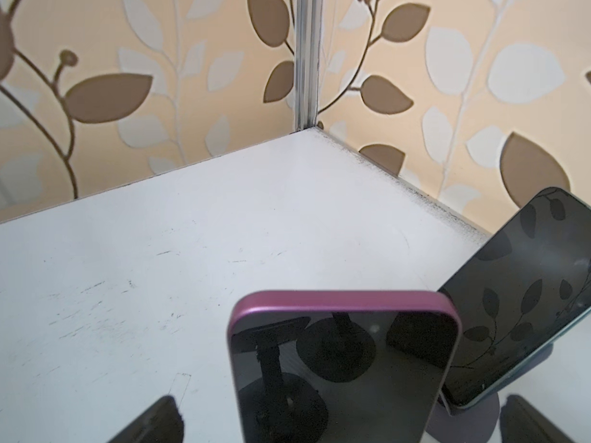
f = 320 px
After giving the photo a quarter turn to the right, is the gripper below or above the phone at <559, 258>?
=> Above
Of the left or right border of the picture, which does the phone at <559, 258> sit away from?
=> Left
